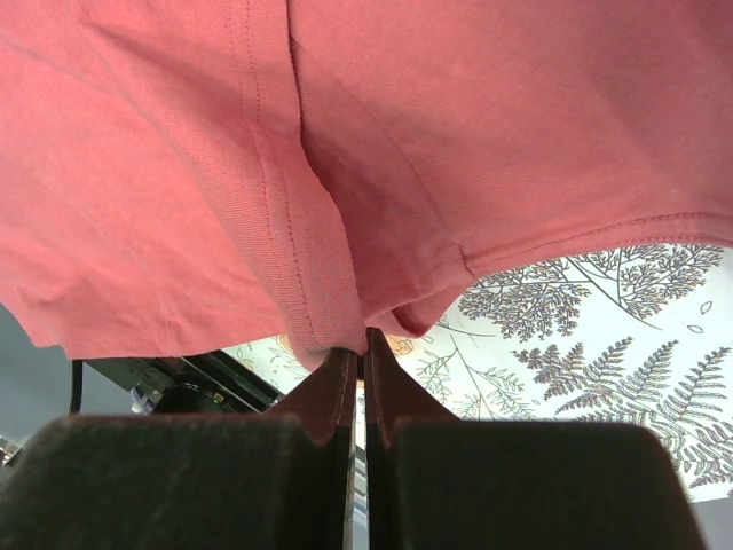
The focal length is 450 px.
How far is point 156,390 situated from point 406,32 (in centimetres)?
34.1

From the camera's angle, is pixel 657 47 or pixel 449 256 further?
pixel 449 256

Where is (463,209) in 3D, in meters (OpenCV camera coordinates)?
(0.038, -0.028, 0.177)

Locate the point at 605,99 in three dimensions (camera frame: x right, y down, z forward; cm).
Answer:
(7.5, -5.7, 14.0)

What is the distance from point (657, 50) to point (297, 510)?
0.153 m

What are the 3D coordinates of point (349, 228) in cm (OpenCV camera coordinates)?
(-0.7, -2.2, 19.5)

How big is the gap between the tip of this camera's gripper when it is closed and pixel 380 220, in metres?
0.061

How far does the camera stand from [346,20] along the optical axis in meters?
0.145

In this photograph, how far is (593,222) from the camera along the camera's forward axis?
16.7 cm

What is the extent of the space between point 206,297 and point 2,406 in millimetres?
456

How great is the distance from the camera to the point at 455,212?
0.180 m

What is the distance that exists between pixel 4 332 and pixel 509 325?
0.429 metres

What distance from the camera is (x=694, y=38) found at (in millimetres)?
125

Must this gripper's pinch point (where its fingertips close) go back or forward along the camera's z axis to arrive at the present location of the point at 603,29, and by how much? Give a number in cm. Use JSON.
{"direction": "back", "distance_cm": 2.1}

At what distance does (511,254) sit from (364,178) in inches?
2.65

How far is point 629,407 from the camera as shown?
230mm

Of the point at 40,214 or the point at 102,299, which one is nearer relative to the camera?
the point at 40,214

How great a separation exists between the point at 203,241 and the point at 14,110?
0.350 feet

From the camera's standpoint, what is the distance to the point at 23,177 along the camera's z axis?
0.804 ft

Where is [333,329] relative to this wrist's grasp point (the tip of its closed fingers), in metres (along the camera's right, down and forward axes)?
(-0.009, -0.004, -0.012)

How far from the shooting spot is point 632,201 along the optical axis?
0.158m

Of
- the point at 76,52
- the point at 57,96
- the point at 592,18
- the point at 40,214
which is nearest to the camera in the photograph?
the point at 592,18

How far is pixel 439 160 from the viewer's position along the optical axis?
169 mm

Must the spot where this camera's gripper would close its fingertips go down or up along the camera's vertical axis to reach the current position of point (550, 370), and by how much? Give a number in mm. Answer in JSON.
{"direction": "down", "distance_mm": 27}

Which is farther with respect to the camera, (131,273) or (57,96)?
(131,273)

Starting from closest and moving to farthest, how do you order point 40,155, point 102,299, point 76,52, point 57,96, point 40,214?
point 76,52 → point 57,96 → point 40,155 → point 40,214 → point 102,299

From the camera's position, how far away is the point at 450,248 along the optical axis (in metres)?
0.189
